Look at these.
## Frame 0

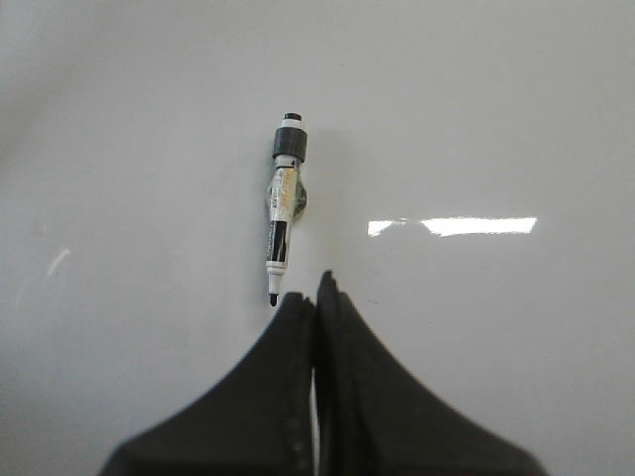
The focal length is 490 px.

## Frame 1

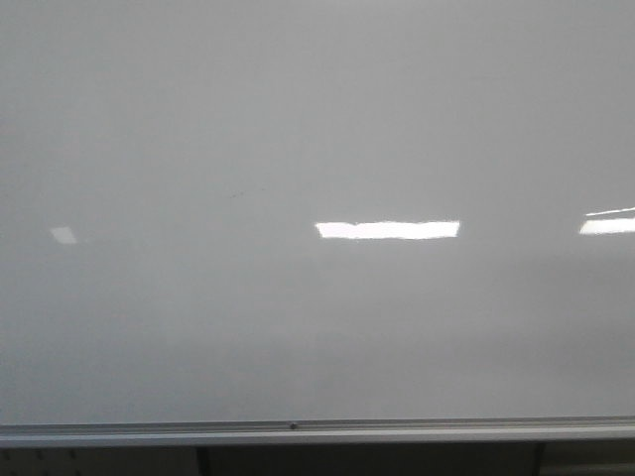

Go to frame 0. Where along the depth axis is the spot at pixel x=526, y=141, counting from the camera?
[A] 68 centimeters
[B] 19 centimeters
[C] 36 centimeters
C
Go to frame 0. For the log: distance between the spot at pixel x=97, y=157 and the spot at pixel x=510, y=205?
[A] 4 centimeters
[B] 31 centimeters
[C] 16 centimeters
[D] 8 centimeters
B
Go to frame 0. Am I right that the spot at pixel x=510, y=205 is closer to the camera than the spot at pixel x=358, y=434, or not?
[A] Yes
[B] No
B
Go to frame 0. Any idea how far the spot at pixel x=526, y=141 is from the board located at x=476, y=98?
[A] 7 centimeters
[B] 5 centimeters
B
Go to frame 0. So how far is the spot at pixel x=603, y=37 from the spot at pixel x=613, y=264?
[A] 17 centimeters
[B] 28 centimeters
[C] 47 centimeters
A
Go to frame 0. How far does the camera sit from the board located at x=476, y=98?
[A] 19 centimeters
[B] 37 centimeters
B
